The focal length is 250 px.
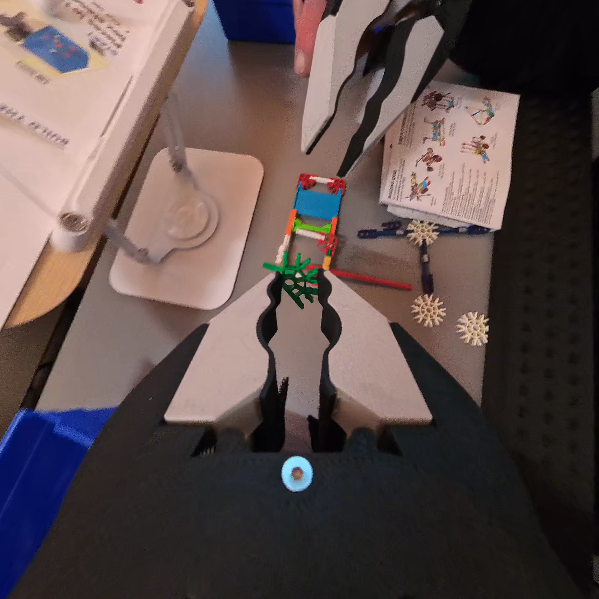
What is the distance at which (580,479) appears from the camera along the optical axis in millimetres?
235

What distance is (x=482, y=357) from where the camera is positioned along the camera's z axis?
28.5 centimetres

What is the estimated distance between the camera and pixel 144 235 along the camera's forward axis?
341mm

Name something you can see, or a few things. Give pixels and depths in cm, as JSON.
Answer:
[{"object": "red rod", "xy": [366, 279], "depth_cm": 30.3}, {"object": "booklet", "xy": [453, 155], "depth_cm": 31.6}, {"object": "green fan-shaped connector", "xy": [296, 280], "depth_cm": 14.8}]

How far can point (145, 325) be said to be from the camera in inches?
12.50

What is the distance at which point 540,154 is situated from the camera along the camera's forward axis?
1.027ft

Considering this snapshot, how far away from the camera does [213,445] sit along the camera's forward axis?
0.208 ft

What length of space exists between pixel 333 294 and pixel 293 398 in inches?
8.37

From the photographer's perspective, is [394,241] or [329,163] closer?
[394,241]

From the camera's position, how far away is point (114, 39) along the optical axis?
176mm

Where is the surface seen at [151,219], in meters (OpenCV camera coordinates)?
(-0.204, -0.110, 0.346)

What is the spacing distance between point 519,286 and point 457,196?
12.5cm

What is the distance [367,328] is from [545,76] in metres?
0.458

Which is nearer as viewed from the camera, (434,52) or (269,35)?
(434,52)

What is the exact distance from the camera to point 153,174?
1.192ft

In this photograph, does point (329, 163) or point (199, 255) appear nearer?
point (199, 255)

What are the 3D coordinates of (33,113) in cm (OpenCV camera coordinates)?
(-16.1, -11.2, 15.2)

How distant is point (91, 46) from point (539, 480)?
50.4 centimetres
